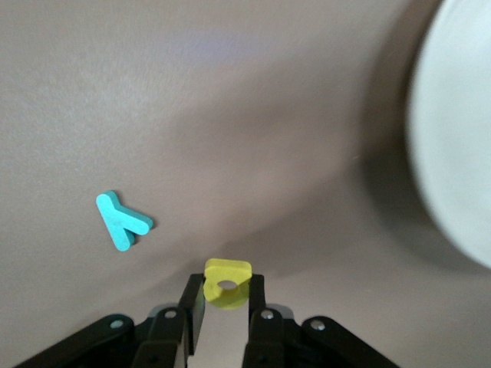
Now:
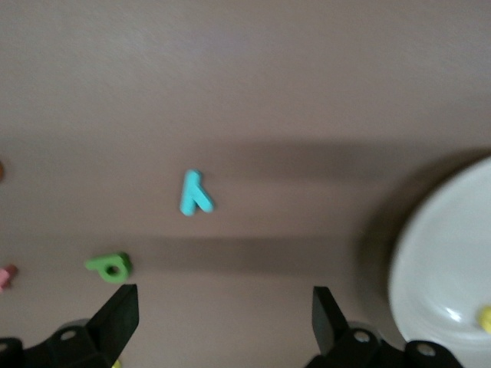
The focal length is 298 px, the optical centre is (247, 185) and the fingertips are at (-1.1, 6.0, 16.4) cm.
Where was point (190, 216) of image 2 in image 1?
[132, 249]
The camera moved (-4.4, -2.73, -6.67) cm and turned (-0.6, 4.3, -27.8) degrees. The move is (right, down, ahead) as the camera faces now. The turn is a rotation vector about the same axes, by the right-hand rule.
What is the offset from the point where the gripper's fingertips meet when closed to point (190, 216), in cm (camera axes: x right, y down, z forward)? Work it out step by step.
Match in image 1: (132, 249)
Lens distortion: small
With the camera's turn undone = (132, 249) rotated by (0.6, -4.3, 27.8) degrees = (90, 180)
Disparity in x = 90 − 190 = -100 px
Pixels from centre = 90 − 247 = -157 px
Depth = (focal length × move right − pixels from centre × move ahead) / disparity = (298 × (-4.4) − (-157) × (-6.67)) / (-100) = (-1311.2 − 1047.19) / (-100) = -2358.39 / (-100) = 23.6 cm
Right of the camera = (x − centre x) × depth / focal length = (190 − 247) × 23.6 / 298 = -4.5 cm
Down from the camera = (y − centre y) × depth / focal length = (216 − 185) × 23.6 / 298 = 2.5 cm
From the fingertips = (right, down, depth) − fingertips = (-4.5, 2.5, 23.6) − (-1.1, 6.0, 16.4) = (-3.4, -3.5, 7.2) cm
If I closed now, would that point be between the fingertips? no
